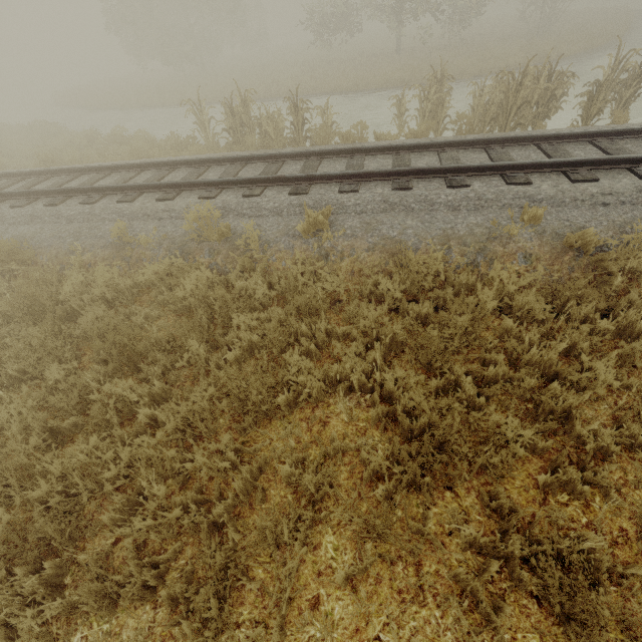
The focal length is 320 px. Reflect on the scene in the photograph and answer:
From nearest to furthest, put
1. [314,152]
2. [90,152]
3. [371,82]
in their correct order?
[314,152] → [90,152] → [371,82]

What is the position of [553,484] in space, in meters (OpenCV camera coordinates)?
(1.99, 1.39, 2.74)

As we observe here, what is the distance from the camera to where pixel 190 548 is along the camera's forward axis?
9.16 feet

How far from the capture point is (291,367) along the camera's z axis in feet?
12.7

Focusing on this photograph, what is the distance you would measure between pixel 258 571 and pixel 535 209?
5640 mm

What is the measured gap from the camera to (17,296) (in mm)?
5207

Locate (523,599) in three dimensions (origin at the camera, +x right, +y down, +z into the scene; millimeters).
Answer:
(1466, 2019, 2328)

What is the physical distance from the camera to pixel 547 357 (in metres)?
3.40

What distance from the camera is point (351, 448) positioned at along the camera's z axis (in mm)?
3205

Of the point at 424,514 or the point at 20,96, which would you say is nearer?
the point at 424,514

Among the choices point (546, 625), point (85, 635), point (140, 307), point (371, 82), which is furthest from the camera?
point (371, 82)

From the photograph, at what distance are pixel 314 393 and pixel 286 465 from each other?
0.70 meters

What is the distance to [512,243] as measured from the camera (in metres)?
4.75

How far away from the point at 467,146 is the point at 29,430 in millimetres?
8859

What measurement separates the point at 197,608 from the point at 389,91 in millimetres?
20589

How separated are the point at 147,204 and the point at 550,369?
770 centimetres

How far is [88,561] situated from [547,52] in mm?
26752

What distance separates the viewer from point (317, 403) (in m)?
3.69

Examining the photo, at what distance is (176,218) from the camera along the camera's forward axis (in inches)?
257

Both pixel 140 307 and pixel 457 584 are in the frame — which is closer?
pixel 457 584

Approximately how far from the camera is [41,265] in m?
6.31

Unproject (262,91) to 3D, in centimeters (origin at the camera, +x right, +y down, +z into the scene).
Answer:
(-358, -1397, 1956)
